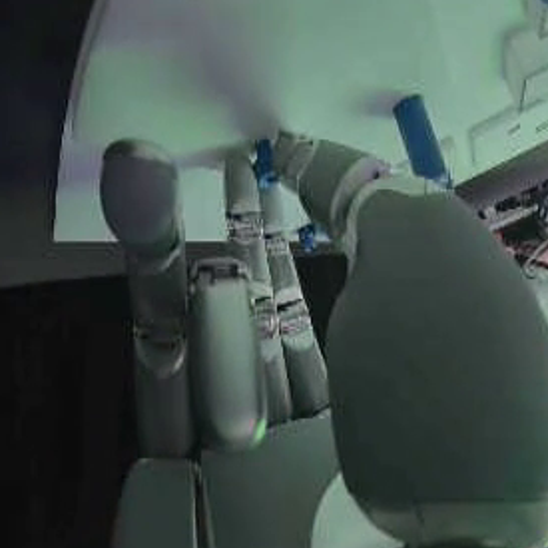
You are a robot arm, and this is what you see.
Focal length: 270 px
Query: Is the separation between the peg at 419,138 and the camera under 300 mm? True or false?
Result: true
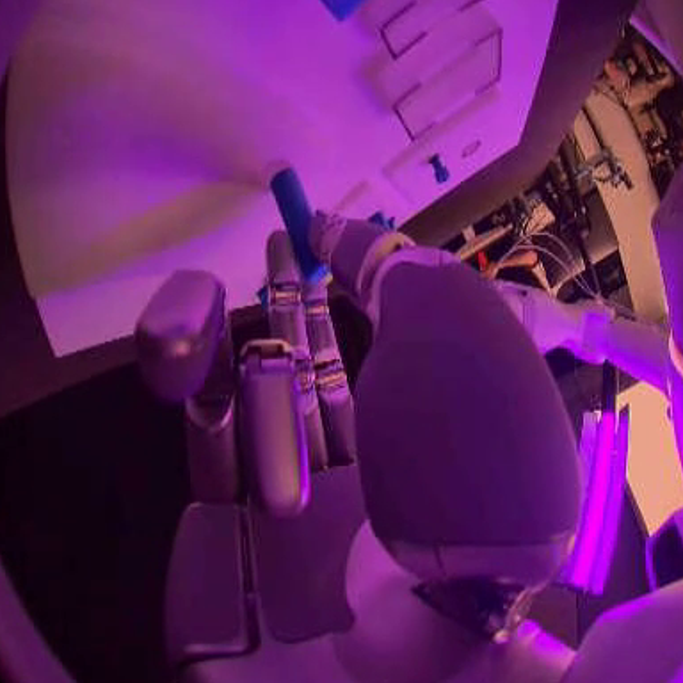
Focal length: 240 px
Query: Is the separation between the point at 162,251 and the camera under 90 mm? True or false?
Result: false
